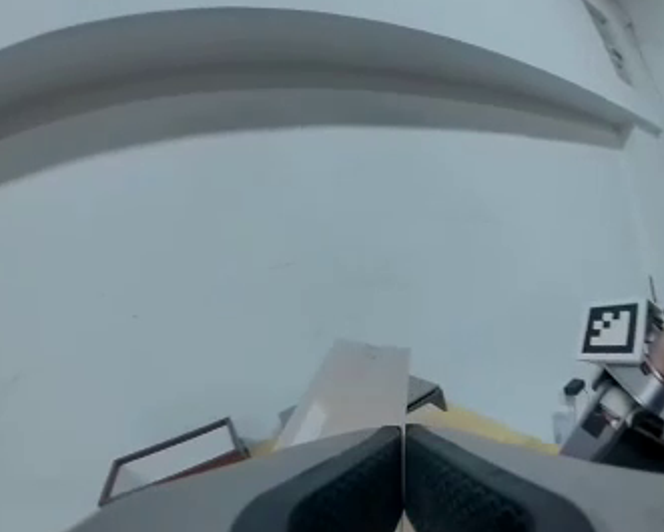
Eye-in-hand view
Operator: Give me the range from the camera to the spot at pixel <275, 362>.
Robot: The spot at pixel <275, 362> sits about 56.8 cm away.
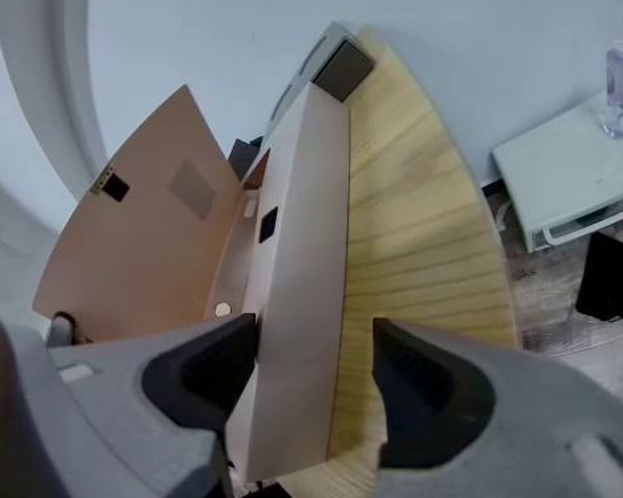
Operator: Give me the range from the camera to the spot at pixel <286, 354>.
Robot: The spot at pixel <286, 354> sits about 10.3 cm away.
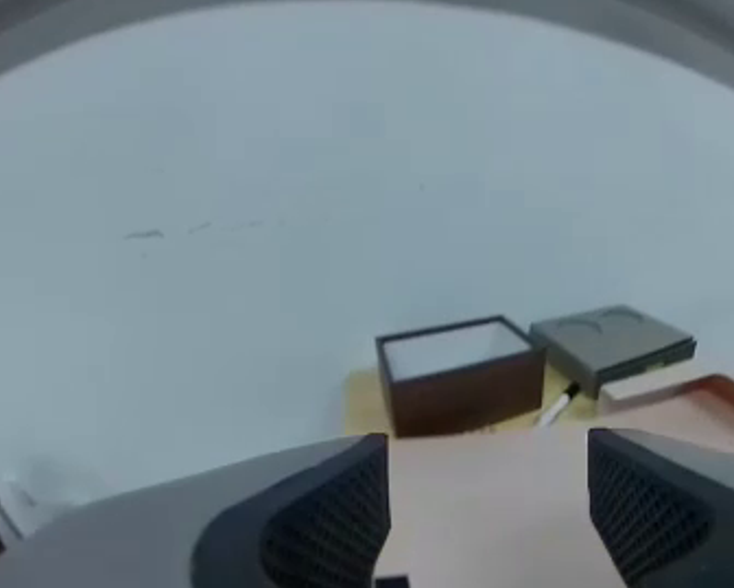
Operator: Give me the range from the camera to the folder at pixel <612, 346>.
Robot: The folder at pixel <612, 346> sits about 41.5 cm away.
